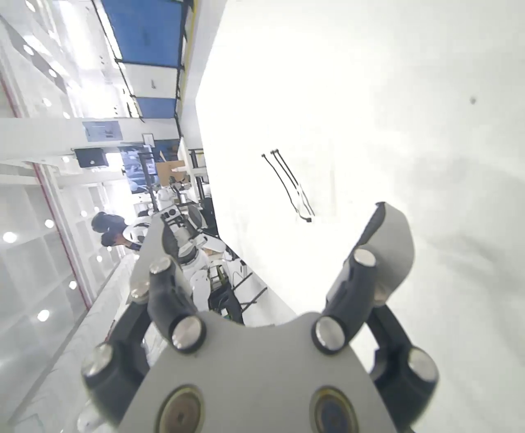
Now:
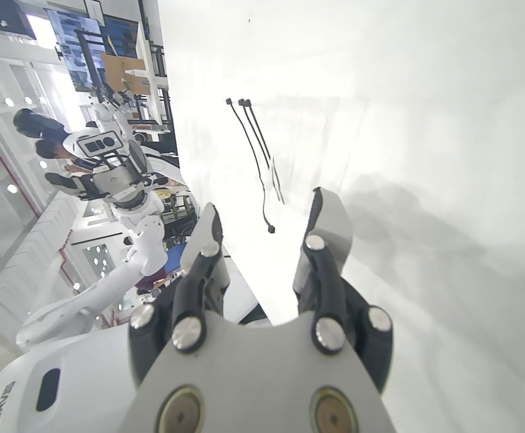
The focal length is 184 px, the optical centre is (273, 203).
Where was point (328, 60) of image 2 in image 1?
[321, 114]
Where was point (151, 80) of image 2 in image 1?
[190, 172]
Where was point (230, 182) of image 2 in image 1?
[267, 220]
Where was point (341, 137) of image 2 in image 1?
[341, 149]
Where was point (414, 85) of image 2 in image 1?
[369, 109]
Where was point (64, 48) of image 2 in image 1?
[127, 167]
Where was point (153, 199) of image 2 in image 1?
[202, 255]
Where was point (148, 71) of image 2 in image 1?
[188, 166]
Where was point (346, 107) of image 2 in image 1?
[338, 132]
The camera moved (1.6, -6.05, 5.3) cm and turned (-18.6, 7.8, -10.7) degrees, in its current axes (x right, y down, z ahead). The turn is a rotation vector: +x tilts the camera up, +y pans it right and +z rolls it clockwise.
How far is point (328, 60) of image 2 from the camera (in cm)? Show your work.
In image 1: (321, 114)
Lens distortion: small
Corrected for the turn = (321, 114) rotated by (18.6, -7.8, 10.7) degrees = (328, 40)
Parallax in y = 40 - 60 = -20 px
Pixels from centre = 40 - 203 = -163 px
Depth = (focal length * move down - pixels from centre * move ahead) / parallax = (184 * (-6.05) - (-163) * 5.3) / (-20) = (-1113.2 - (-863.9)) / (-20) = -249.3 / (-20) = 12.5 cm
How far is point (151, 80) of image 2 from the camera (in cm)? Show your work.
In image 1: (190, 172)
Lens distortion: small
Corrected for the turn = (190, 172) rotated by (18.6, -7.8, 10.7) degrees = (158, 77)
Parallax in x = 158 - 151 = 7 px, too small to triangulate
Estimated depth ~ 143.2 cm
